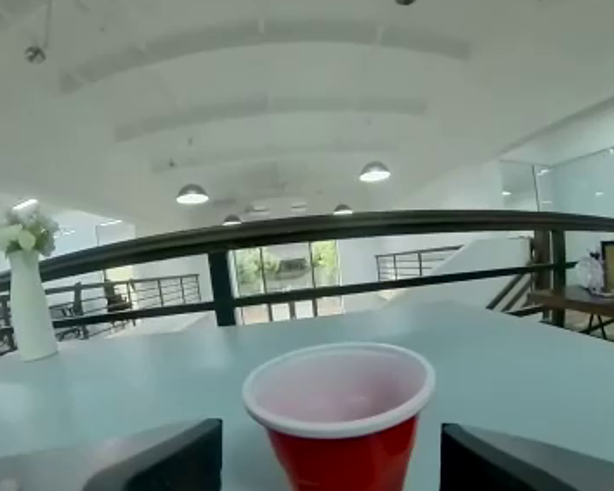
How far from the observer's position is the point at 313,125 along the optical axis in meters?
5.119

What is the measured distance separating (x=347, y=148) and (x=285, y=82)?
2.392 m

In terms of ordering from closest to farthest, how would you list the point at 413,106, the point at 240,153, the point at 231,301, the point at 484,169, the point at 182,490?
the point at 182,490 → the point at 231,301 → the point at 484,169 → the point at 413,106 → the point at 240,153

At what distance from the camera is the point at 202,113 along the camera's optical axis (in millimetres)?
4330

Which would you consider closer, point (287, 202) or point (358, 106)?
point (358, 106)

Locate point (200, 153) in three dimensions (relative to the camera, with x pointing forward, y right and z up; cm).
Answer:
(542.3, -224.2, 198.2)

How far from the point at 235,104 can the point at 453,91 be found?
364.0 centimetres

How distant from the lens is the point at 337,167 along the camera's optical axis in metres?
6.283

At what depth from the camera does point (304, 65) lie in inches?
143.47

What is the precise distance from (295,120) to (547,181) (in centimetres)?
479.7

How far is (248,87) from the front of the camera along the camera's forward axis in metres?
3.963

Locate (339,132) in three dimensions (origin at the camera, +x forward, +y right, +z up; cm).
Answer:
(537.8, 63.5, 235.4)

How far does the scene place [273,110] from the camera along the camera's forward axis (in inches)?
179.37

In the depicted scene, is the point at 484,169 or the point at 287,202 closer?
the point at 484,169

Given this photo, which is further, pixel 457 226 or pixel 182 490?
pixel 457 226

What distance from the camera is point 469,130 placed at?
3756 mm

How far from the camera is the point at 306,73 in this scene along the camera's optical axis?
381.7cm

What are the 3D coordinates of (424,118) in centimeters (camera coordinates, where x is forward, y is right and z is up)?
(491.1, 228.8, 263.0)

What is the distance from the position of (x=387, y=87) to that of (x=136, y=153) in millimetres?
4836

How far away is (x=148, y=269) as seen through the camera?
18.458 ft

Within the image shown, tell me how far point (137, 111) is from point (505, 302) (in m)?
5.969

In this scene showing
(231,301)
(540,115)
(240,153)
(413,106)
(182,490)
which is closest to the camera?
(182,490)

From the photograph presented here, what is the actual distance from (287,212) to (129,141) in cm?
407.6
